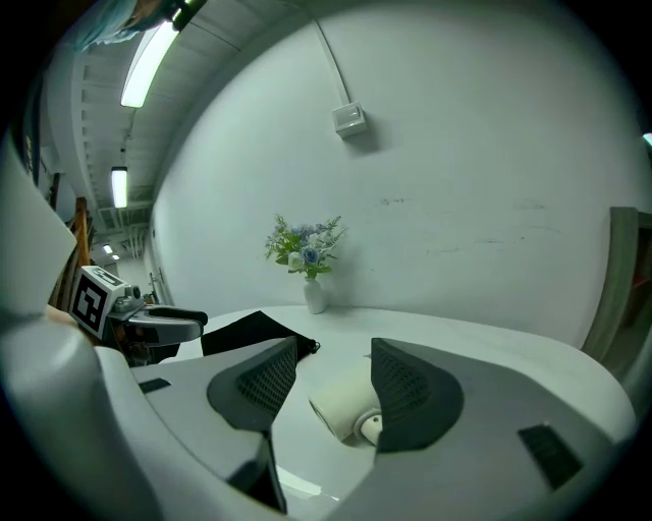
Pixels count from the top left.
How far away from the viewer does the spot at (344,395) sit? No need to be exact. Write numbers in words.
Six inches
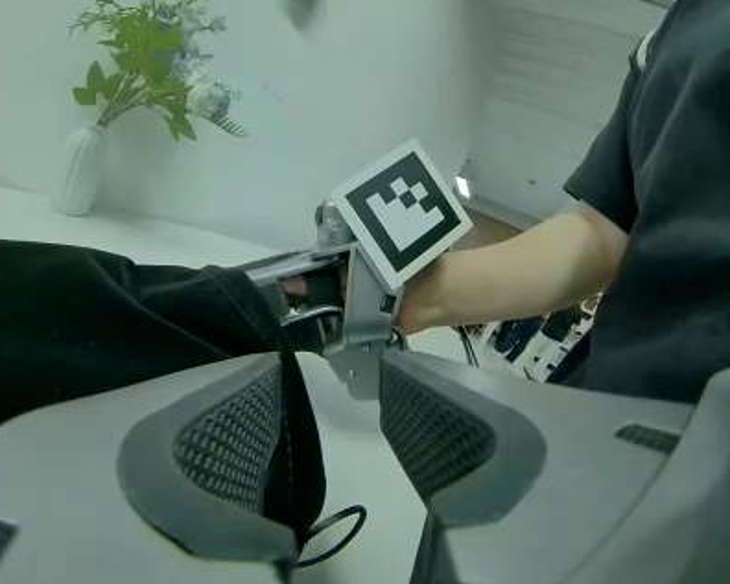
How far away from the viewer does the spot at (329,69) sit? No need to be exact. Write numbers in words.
Twenty-one inches
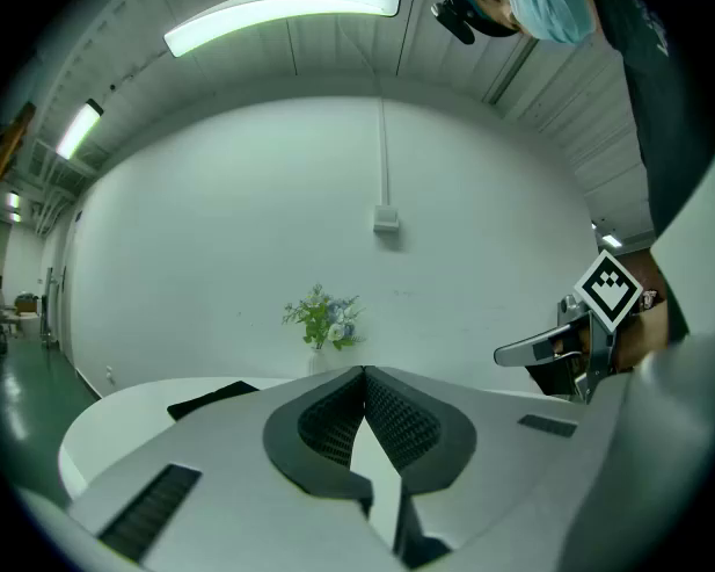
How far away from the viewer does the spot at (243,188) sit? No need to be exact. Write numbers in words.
Twenty-six inches
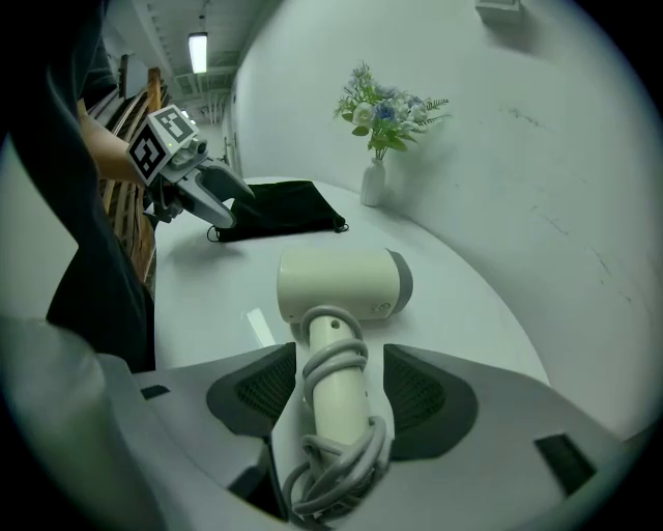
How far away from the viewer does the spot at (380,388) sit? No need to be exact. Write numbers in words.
Five inches
